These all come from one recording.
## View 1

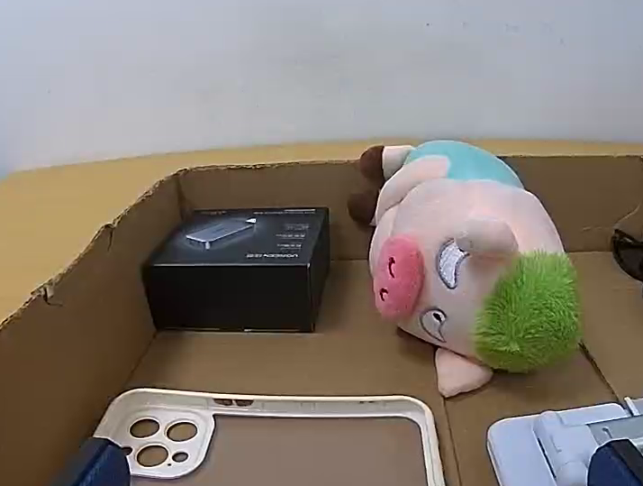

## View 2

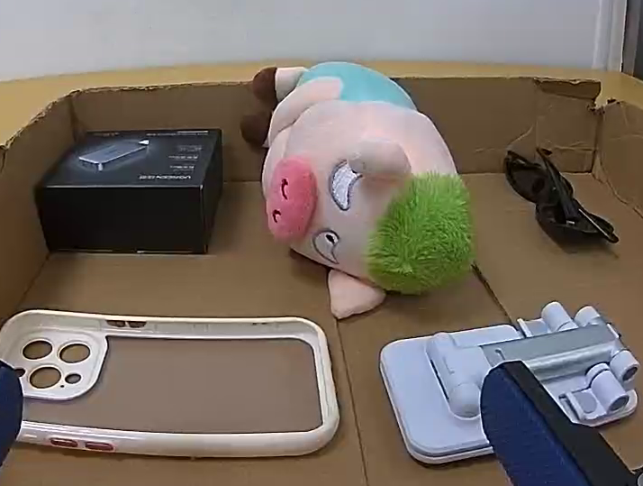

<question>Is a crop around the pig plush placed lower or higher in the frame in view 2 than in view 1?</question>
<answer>higher</answer>
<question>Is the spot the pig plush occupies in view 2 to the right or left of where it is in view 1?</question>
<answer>left</answer>
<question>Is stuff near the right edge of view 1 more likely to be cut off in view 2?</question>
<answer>no</answer>
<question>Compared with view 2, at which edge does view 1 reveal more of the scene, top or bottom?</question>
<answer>top</answer>
